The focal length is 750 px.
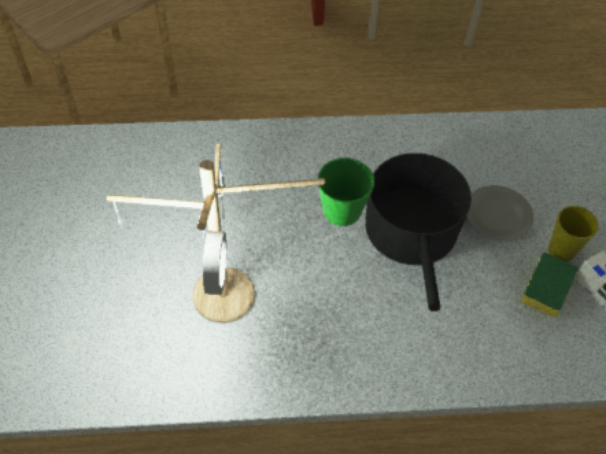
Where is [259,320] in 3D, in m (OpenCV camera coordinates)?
(-0.082, 0.177, 1.431)

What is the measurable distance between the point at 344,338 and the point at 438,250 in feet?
0.834

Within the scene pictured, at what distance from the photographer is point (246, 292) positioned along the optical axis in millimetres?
1448

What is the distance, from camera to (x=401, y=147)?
1.682 metres

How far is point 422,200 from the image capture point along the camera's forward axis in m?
1.595

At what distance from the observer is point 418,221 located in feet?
5.133

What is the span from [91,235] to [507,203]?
0.871 metres

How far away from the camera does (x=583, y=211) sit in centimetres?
147.2

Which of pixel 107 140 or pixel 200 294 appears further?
pixel 107 140

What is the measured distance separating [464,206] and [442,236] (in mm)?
114

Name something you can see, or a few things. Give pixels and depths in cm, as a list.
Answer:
- cup (575, 225): 150.5 cm
- pot (417, 207): 158.4 cm
- sponge (549, 284): 145.0 cm

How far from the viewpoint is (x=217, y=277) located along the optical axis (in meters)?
1.142

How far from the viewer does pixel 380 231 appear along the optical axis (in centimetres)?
146.8

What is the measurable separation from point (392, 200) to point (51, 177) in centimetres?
73.2

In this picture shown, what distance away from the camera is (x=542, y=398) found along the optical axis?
135.6 centimetres

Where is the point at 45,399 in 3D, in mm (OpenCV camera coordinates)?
(-456, 306, 1333)
